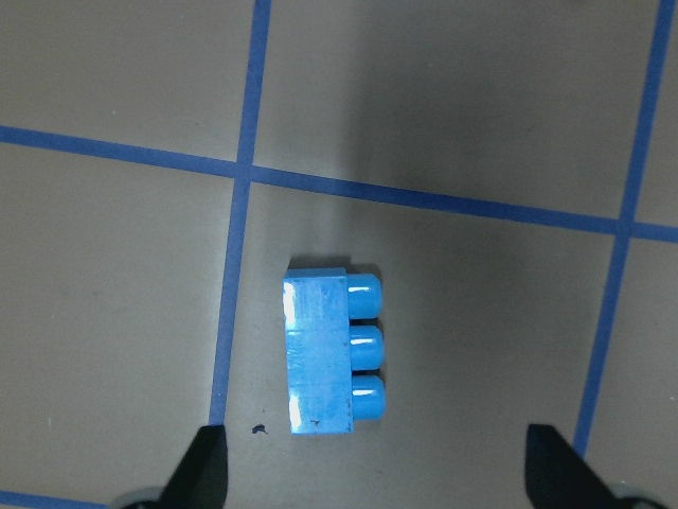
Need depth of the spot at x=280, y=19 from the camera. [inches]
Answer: About 11.4 inches.
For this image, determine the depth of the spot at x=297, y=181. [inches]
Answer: About 11.9 inches.
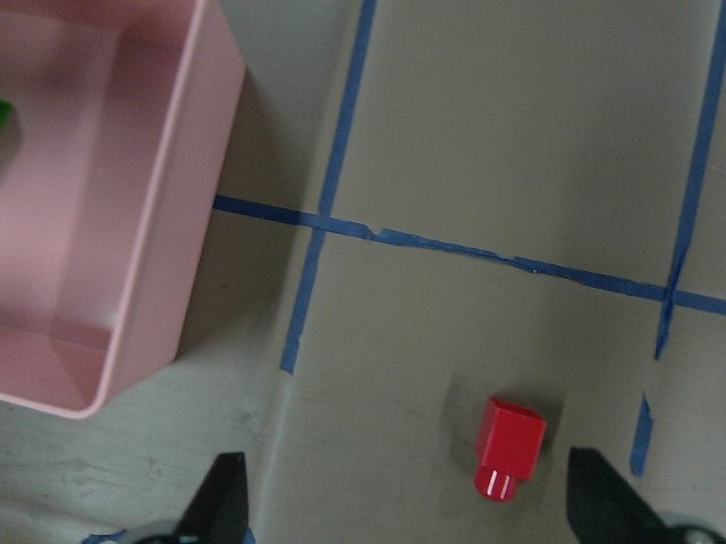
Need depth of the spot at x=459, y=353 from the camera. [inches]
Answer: About 13.8 inches.
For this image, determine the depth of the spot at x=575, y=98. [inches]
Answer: About 13.8 inches.
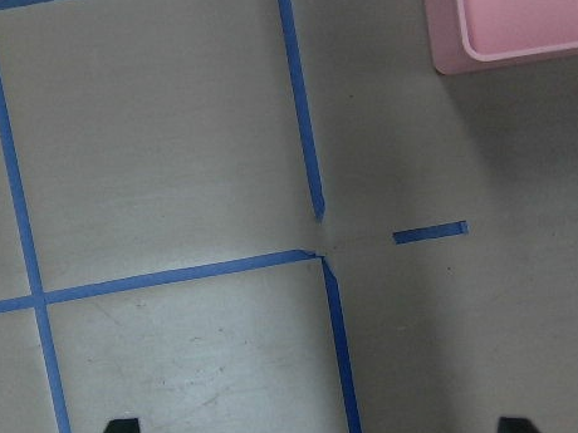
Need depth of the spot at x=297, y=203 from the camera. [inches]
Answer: About 18.7 inches.
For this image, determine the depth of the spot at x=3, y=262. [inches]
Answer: About 18.7 inches.
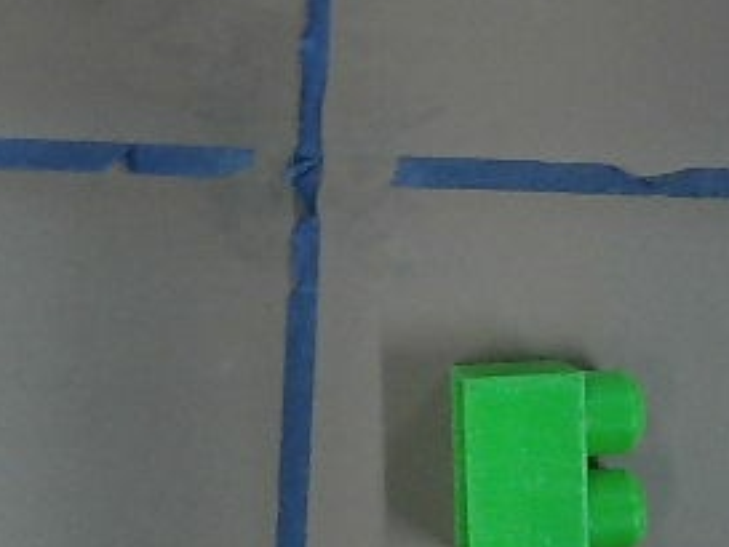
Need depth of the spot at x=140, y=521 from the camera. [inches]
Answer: About 16.0 inches.
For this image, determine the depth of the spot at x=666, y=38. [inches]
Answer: About 16.0 inches.
